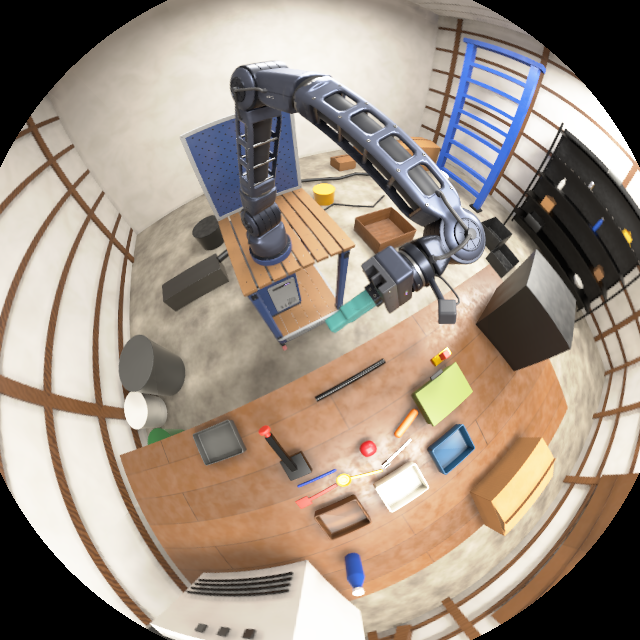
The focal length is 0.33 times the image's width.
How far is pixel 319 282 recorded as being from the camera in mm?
1673

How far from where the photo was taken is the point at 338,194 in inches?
94.64

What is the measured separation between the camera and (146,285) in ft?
6.477

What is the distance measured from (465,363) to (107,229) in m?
3.696

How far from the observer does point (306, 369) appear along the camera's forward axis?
1565mm

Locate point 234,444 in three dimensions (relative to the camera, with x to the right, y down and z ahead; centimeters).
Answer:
(-31.0, 45.1, 64.0)

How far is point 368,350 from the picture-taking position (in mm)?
772

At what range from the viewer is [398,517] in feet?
1.659

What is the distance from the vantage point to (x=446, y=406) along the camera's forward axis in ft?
2.006

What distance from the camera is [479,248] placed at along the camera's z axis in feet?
0.733

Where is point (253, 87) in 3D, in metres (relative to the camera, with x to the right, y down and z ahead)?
(-0.125, -0.437, 0.214)

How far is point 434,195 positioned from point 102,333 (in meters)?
2.468

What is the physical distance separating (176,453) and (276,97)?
3.718 feet

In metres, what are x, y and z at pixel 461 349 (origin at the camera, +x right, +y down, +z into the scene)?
(0.592, 0.123, 0.754)

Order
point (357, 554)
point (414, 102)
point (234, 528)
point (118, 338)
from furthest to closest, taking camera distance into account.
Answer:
point (414, 102) → point (118, 338) → point (234, 528) → point (357, 554)

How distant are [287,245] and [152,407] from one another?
162.1cm

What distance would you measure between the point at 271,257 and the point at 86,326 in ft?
6.202

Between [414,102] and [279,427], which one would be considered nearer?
[279,427]

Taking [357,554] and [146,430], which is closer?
[357,554]

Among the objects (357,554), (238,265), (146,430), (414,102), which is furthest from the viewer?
(414,102)

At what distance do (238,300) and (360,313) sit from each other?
1.724m

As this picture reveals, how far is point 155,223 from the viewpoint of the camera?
97.84 inches

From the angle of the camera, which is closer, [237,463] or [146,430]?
[237,463]
